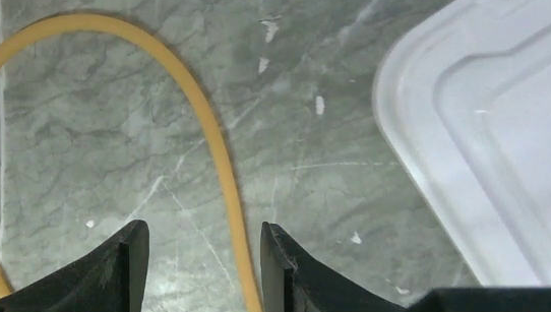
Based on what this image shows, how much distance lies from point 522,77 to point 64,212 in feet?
0.711

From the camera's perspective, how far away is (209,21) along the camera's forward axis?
200 mm

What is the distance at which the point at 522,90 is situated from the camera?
19.1 cm

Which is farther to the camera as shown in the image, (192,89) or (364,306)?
(192,89)

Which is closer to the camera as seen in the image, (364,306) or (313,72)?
(364,306)

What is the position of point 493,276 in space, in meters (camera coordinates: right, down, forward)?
(0.097, 0.055, 0.208)

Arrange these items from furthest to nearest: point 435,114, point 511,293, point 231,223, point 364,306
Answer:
1. point 231,223
2. point 435,114
3. point 364,306
4. point 511,293

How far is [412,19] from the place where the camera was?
0.202 metres

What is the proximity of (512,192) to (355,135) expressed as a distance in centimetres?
6.9

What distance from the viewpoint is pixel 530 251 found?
20.3 cm

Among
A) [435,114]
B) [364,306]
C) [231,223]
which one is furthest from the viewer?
[231,223]

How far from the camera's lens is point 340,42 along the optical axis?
20.3 cm

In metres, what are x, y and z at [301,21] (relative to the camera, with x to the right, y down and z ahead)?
(0.011, -0.059, 0.201)

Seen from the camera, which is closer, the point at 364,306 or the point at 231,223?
the point at 364,306

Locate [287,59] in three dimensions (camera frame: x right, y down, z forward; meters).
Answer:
(0.005, -0.043, 0.204)

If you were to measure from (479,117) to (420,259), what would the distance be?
7.3 centimetres

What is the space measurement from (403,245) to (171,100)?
13.1cm

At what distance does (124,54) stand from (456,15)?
143 mm

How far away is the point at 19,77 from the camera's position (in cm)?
20.3

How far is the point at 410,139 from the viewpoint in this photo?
0.644 feet

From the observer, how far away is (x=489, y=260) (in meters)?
0.206

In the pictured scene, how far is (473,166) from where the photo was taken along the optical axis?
0.645 ft

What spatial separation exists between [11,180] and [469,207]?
219 millimetres
